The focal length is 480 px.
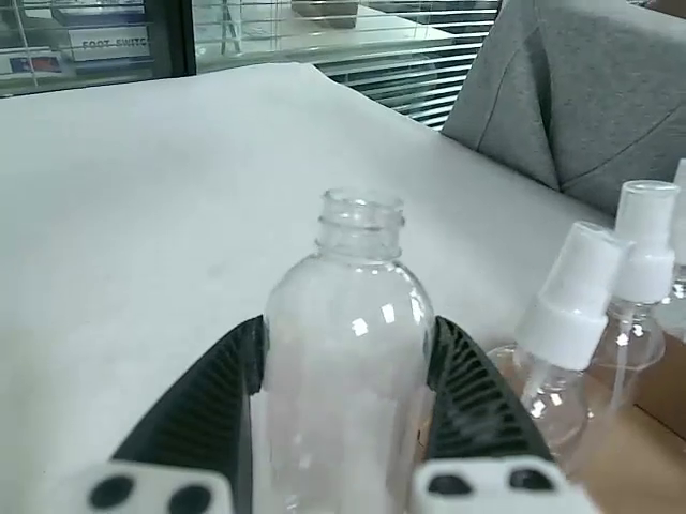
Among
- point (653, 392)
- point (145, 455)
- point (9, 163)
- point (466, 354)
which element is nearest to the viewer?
point (145, 455)

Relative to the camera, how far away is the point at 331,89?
2.114 feet

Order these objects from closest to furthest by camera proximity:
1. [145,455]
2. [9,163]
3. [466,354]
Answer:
[145,455] < [466,354] < [9,163]

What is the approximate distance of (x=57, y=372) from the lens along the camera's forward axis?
9.98 inches

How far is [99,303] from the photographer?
295mm

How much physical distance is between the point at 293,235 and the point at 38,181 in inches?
8.37

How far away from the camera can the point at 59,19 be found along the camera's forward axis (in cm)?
69.1

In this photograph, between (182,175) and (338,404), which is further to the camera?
(182,175)

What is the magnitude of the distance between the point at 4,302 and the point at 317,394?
25.4cm

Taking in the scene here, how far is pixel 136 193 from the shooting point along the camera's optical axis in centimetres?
39.5

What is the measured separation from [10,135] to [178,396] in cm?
47.4

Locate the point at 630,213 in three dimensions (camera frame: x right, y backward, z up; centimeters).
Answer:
(9.8, -17.2, 1.6)

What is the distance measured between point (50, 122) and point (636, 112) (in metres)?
0.517

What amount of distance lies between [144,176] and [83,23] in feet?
1.502

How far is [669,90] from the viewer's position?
316 millimetres

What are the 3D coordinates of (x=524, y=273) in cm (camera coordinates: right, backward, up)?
(12.8, -36.6, -1.2)

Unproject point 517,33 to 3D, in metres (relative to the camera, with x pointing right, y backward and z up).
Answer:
(0.133, -0.398, 0.184)

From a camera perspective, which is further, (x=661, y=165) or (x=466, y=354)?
(x=661, y=165)

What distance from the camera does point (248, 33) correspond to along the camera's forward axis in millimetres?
836

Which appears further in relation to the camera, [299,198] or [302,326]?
[299,198]

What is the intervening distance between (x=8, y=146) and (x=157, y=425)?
18.08 inches

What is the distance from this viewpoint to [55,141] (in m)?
0.447

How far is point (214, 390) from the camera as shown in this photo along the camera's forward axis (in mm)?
99
